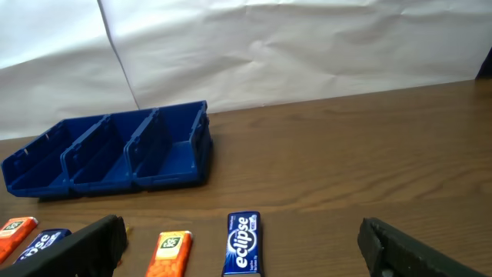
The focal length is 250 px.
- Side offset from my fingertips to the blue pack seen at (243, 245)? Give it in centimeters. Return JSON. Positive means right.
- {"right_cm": -0.3}
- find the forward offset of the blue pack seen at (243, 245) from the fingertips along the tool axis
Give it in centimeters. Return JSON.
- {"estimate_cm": 10.0}
